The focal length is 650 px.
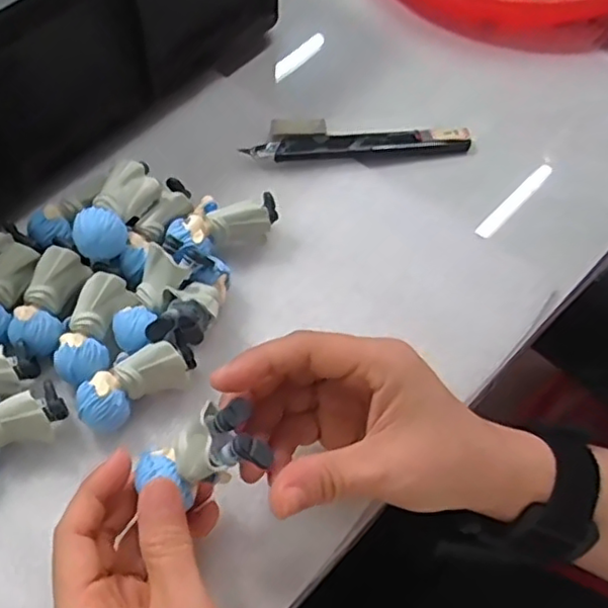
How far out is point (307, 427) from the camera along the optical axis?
30.1 centimetres

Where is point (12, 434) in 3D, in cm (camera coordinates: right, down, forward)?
(-13.8, 6.2, 28.9)

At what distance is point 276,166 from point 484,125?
0.136 metres

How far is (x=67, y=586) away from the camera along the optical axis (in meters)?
0.228

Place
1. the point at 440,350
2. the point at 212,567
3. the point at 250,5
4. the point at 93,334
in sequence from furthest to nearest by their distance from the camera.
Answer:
the point at 250,5, the point at 440,350, the point at 93,334, the point at 212,567

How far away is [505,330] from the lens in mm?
359

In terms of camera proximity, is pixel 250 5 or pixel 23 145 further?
pixel 250 5

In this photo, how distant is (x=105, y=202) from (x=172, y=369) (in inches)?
3.85

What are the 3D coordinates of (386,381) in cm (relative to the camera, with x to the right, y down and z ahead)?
(3.2, 3.2, 26.7)

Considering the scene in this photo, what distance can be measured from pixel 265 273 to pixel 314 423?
103 millimetres

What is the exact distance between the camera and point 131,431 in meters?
0.316

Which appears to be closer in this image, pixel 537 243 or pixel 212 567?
pixel 212 567

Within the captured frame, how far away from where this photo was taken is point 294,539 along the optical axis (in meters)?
0.298

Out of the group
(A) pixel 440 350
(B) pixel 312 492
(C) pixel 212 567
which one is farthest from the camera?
(A) pixel 440 350

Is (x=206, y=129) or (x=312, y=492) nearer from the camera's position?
(x=312, y=492)

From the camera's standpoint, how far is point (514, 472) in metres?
0.283

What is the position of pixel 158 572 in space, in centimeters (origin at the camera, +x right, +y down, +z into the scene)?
(-5.5, 10.1, 23.4)

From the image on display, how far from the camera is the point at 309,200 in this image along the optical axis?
38.9 cm

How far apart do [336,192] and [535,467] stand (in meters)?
0.189

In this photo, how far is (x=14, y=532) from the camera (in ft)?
0.944

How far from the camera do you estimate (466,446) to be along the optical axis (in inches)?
10.75

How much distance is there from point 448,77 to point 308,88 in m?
0.093

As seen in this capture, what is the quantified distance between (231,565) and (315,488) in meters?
0.072
